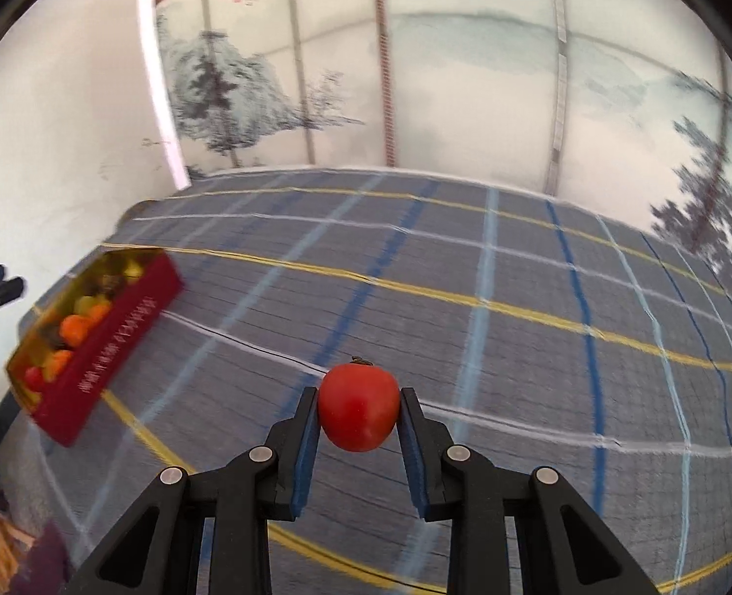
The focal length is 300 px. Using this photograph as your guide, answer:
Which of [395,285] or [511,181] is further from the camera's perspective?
[511,181]

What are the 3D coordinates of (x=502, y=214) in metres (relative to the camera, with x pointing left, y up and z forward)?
(-0.198, 0.123, 0.396)

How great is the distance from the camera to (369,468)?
152 millimetres

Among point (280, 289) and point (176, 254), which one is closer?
point (280, 289)

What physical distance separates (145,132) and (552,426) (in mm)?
2150

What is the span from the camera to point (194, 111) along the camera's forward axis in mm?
1240

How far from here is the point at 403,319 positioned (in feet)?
0.80

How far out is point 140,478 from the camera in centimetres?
13.6

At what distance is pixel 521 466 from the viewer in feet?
0.47

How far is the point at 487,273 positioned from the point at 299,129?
46.63 inches

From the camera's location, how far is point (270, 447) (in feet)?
0.26

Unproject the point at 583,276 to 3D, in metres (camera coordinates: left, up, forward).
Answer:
(-0.247, 0.029, 0.279)

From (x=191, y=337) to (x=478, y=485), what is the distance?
26.0 cm

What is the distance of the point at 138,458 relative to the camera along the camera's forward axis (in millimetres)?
147

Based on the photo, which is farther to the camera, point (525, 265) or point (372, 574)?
point (525, 265)

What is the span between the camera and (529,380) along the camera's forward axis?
18.8 cm

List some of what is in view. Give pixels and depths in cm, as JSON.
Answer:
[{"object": "red tomato-like fruit", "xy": [358, 407], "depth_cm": 10.0}, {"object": "box", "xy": [114, 339], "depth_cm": 21.1}]

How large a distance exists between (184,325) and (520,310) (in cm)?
31.3
